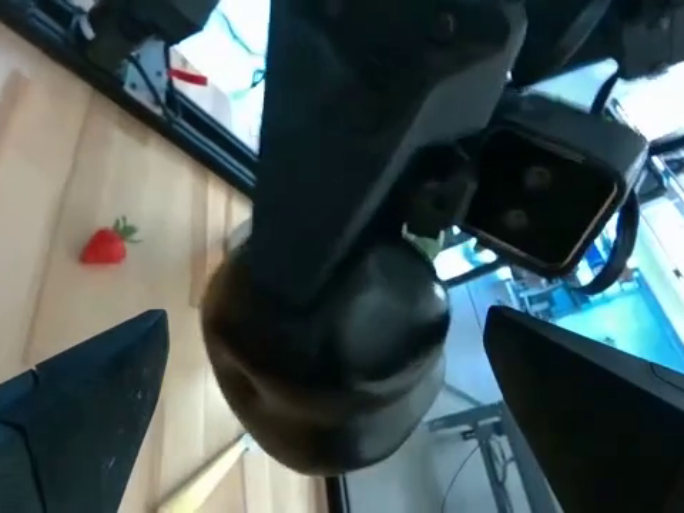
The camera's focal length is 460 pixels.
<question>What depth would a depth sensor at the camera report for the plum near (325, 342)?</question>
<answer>8.7cm</answer>
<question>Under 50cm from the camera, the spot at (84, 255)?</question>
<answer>Yes</answer>
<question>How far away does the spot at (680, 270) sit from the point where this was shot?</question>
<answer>399.8cm</answer>
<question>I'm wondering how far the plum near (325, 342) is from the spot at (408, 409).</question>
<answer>3.0cm</answer>
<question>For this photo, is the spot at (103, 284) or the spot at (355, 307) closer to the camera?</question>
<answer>The spot at (355, 307)</answer>
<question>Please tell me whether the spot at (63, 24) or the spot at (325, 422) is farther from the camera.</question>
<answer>The spot at (63, 24)</answer>
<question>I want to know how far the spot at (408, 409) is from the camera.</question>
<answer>10.4cm</answer>
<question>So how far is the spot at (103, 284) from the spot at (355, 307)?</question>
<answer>34.6cm</answer>
